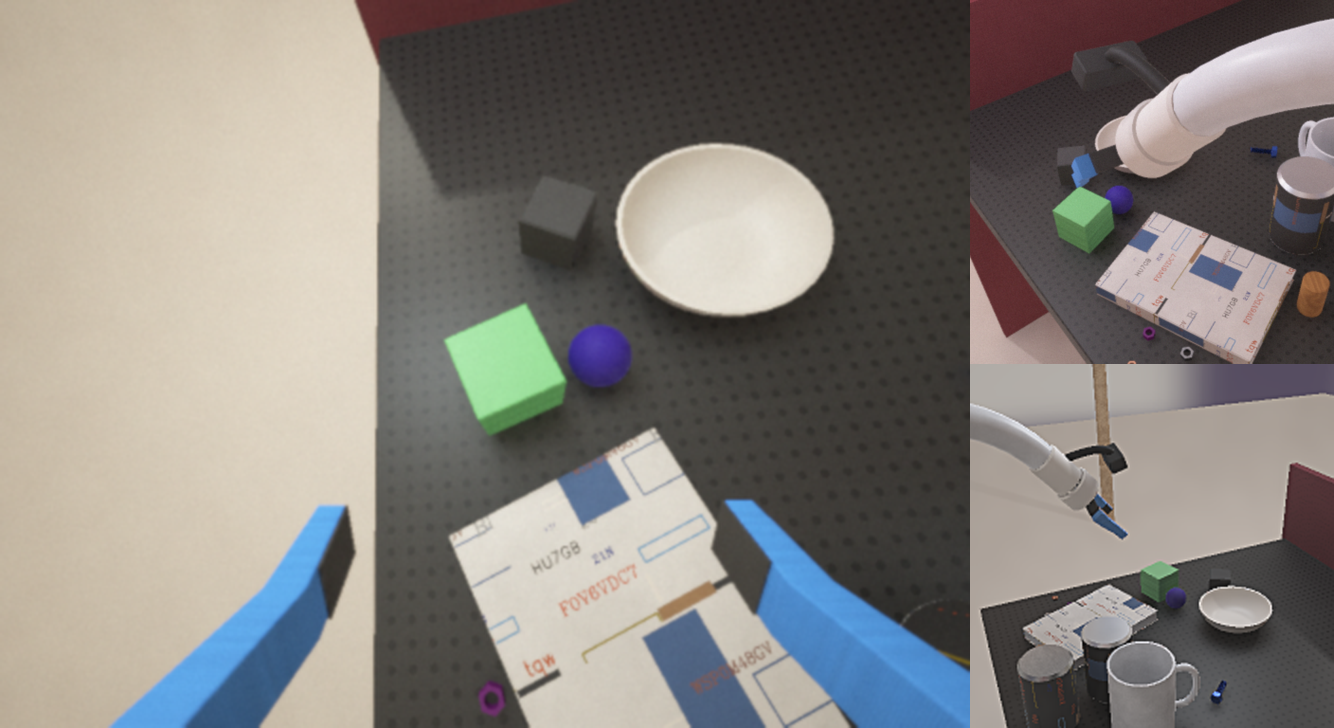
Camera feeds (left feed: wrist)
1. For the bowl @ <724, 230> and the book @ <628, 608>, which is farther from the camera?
The bowl is the farther one.
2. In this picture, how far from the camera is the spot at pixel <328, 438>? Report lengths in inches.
That's 39.4 inches.
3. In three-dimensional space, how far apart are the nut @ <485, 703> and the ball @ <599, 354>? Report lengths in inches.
Best guess: 8.1 inches.
